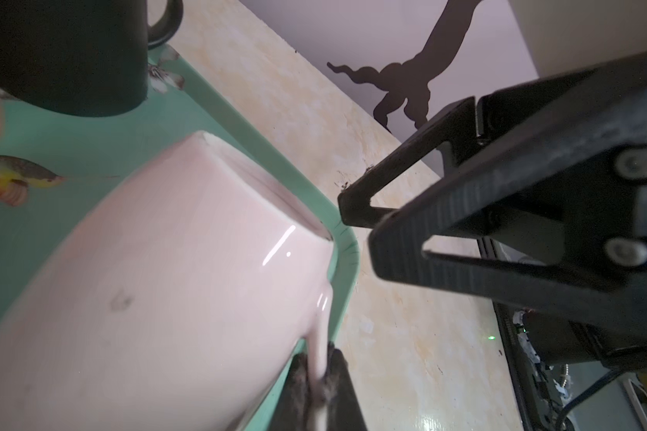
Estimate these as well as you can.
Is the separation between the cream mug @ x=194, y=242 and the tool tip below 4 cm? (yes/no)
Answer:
no
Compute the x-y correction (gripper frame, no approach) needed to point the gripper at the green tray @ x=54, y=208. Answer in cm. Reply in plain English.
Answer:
It's 14 cm left and 3 cm up in the gripper's frame.
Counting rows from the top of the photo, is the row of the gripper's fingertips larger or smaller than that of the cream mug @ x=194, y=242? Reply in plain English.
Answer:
The row number is larger for the gripper's fingertips.
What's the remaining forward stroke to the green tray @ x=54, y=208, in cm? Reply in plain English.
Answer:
It's 7 cm.
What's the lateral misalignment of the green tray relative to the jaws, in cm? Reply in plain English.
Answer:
About 14 cm left.
